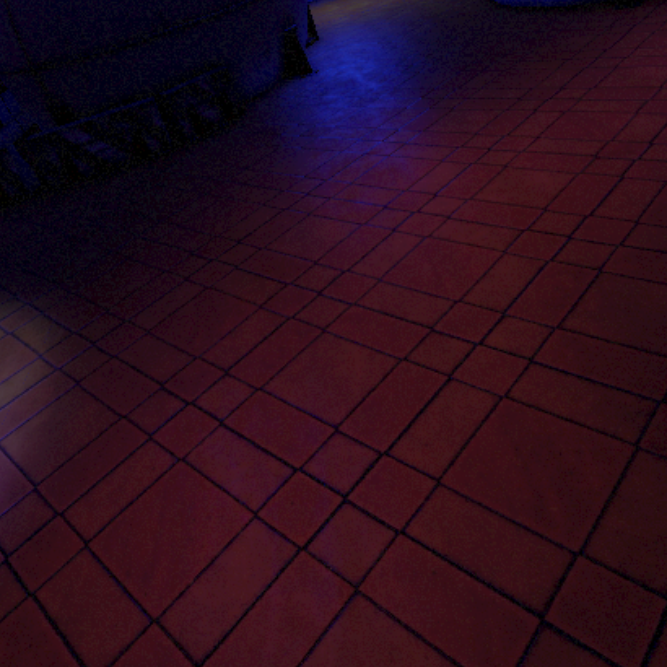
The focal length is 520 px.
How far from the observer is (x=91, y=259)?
7201 millimetres

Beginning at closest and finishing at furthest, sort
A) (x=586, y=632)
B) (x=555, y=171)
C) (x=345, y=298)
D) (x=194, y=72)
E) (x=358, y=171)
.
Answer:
(x=586, y=632) → (x=345, y=298) → (x=555, y=171) → (x=358, y=171) → (x=194, y=72)

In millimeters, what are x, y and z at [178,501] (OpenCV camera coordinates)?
(-1140, 1236, 3650)

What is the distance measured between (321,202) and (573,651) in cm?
580

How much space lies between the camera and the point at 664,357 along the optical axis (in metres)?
3.88

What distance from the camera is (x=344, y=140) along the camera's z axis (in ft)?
28.6

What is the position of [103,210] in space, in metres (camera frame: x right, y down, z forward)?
(-3.81, -1.99, 8.58)

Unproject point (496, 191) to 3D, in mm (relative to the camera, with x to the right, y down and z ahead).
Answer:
(1881, -1625, 6335)

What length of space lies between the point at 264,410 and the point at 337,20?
16.4 meters

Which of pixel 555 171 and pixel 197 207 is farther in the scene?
pixel 197 207

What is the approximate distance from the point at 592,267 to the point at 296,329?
8.95ft

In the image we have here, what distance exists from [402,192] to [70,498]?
5.13 metres

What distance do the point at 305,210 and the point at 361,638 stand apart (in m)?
5.41

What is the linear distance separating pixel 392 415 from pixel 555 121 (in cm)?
564

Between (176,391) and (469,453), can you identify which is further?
(176,391)

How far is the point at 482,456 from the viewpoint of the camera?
137 inches

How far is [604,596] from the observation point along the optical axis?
2.68m

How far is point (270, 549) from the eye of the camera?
10.6 ft

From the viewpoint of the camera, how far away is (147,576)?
3219 millimetres

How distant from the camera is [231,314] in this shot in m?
5.42

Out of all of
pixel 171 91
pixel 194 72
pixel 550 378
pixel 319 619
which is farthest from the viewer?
pixel 194 72

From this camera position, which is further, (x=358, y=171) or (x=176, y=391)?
(x=358, y=171)

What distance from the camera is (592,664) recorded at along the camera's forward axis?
8.02ft
